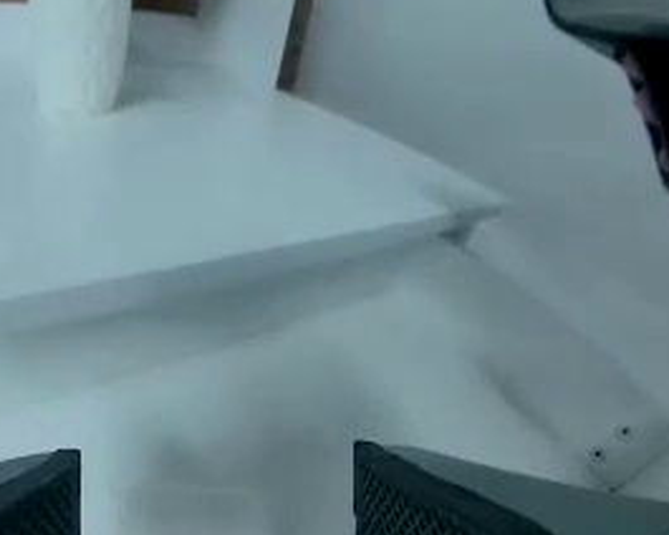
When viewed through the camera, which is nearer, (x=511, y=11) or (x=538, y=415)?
(x=538, y=415)

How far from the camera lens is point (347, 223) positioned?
0.213m

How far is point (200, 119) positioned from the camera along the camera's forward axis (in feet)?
0.939

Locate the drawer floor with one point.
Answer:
(506, 377)

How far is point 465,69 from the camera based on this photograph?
626mm

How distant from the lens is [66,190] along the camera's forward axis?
14.5 centimetres

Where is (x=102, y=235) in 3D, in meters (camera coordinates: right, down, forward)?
(-0.091, -0.013, 0.131)

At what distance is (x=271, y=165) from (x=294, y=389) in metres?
0.150

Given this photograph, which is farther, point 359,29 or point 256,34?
point 359,29

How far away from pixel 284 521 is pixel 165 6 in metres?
0.768

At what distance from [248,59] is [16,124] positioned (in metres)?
0.390

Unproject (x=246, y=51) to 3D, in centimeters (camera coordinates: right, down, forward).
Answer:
(-11.3, -31.6, 50.1)

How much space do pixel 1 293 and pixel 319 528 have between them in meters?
0.188

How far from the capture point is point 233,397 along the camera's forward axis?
0.226 meters

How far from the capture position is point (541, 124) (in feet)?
1.880

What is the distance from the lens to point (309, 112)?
1.394 ft

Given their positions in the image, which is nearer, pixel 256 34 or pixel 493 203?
pixel 493 203

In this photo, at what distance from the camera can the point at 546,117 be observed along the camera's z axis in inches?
22.22
